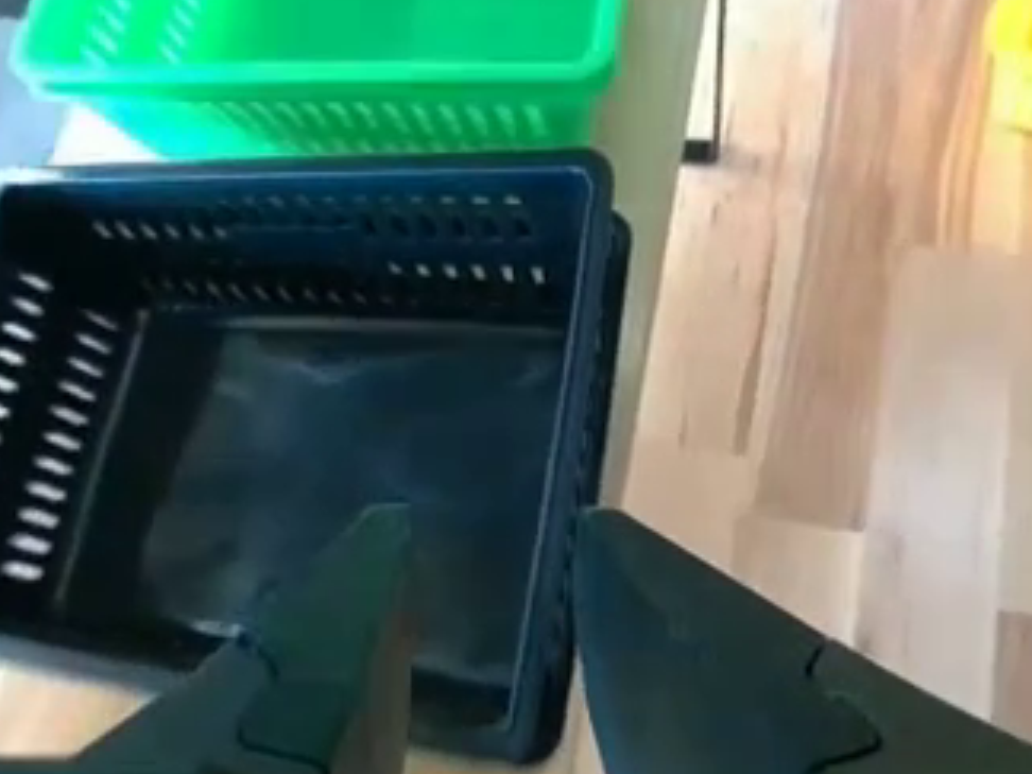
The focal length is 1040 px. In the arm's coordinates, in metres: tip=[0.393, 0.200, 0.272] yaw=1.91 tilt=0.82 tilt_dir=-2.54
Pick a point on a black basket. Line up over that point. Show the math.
Black basket: at (288, 342)
Going straight down, the gripper lands at: (672, 763)
Gap right in the picture ≈ -0.094 m
Gap up in the picture ≈ 0.113 m
Picture right, in the arm's axes = (cos(yaw), sin(yaw)) = (cos(1.91), sin(1.91)) = (-0.333, 0.943)
Picture up, in the arm's axes = (-sin(yaw), cos(yaw)) = (-0.943, -0.333)
Move = gap right × picture right + gap up × picture up = -0.094 × (-0.333, 0.943) + 0.113 × (-0.943, -0.333) = (-0.075, -0.126) m
Target = tip + move = (0.393, 0.200) + (-0.075, -0.126) = (0.318, 0.074) m
Length of the move = √((-0.075)² + (-0.126)²) = 0.147 m
Already lined up (within 0.02 m)? 0.147 ≥ 0.02, so no
